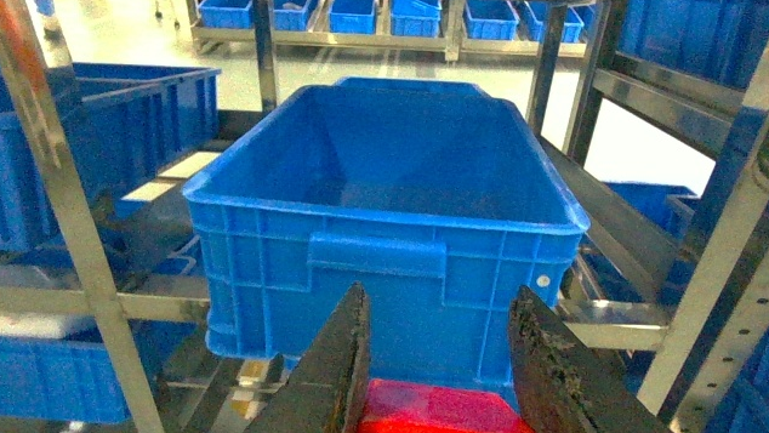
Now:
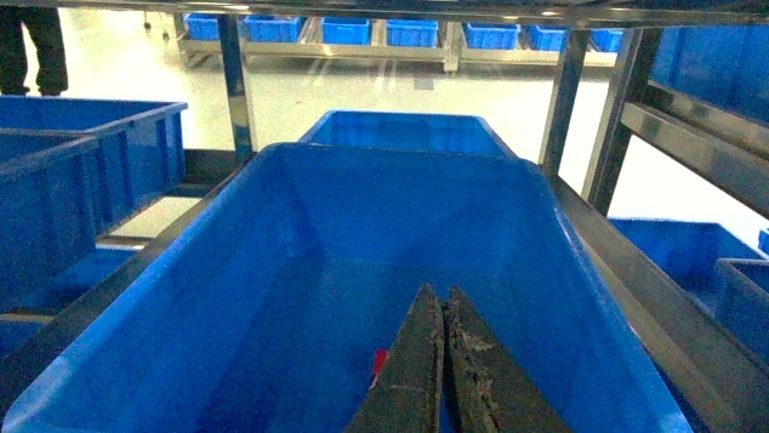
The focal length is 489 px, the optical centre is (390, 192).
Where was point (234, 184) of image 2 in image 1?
[282, 106]
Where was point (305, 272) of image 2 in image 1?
[329, 189]
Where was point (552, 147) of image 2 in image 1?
[536, 110]
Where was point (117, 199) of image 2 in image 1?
[168, 141]
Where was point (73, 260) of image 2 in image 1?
[140, 183]
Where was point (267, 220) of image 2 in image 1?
[302, 142]
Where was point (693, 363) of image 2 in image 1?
[629, 250]
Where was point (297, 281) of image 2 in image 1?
[324, 195]
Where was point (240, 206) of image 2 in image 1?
[287, 123]
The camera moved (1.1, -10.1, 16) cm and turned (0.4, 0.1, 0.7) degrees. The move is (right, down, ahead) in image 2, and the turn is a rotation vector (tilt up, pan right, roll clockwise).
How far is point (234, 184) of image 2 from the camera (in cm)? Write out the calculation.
Same point in image 1: (282, 106)
Lens distortion: small
With the camera's turn undone = (282, 106) rotated by (-0.4, -0.1, -0.7) degrees = (280, 111)
Disparity in y = 111 - 184 = -73 px
Pixels from centre = 111 - 192 = -81 px
Depth = (focal length × move down - pixels from centre × move ahead) / disparity = (489 × (-10.1) - (-81) × 16) / (-73) = (-4938.9 - (-1296)) / (-73) = -3642.9 / (-73) = 49.9 cm
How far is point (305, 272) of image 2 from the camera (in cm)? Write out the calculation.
Same point in image 1: (329, 189)
Lens distortion: small
With the camera's turn undone = (329, 189) rotated by (-0.4, -0.1, -0.7) degrees = (328, 193)
Disparity in y = 193 - 272 = -79 px
Pixels from centre = 193 - 192 = 1 px
Depth = (focal length × move down - pixels from centre × move ahead) / disparity = (489 × (-10.1) - 1 × 16) / (-79) = (-4938.9 - 16) / (-79) = -4954.9 / (-79) = 62.7 cm
